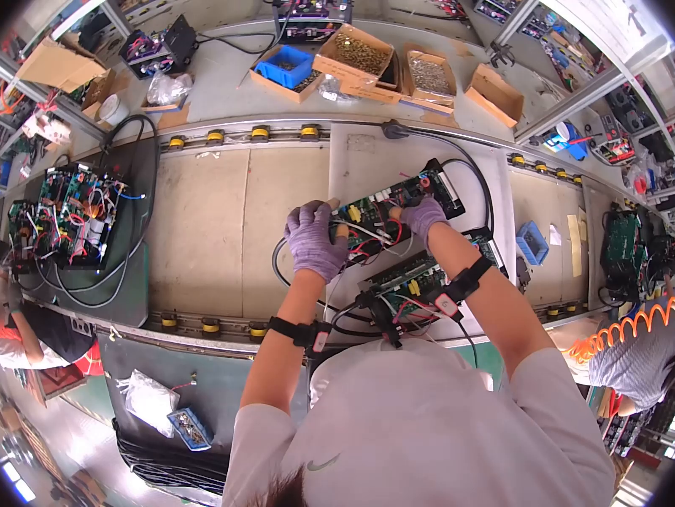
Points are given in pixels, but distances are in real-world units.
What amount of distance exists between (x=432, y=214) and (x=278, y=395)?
378 millimetres

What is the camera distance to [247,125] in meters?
0.68

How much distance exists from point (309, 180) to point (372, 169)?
203 mm

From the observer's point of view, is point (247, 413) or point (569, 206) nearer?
point (247, 413)

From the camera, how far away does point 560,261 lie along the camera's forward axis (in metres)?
0.82

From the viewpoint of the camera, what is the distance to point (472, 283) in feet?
1.13

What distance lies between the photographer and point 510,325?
11.38 inches

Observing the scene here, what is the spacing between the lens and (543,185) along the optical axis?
81.1 cm

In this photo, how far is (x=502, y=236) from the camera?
69.5 cm

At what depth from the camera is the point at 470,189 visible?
0.69m

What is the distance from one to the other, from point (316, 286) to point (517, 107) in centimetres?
108.9

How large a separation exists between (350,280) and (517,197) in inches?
30.31

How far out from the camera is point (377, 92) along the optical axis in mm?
626

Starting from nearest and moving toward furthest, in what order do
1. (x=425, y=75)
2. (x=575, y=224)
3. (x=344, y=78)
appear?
(x=344, y=78) < (x=425, y=75) < (x=575, y=224)

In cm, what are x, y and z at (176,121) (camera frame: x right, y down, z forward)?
(-52.4, -42.8, 64.4)

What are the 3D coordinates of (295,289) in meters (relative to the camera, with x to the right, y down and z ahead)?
(-0.067, 0.057, 0.409)

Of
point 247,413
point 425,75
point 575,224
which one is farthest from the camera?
point 575,224

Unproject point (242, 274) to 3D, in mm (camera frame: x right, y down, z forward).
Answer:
(-273, 61, 709)

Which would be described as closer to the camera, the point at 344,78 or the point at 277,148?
the point at 344,78

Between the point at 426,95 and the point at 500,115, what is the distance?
1.132 ft

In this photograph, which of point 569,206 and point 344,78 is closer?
point 344,78

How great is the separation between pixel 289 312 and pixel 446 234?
0.27 metres

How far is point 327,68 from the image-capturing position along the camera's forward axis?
0.56 meters
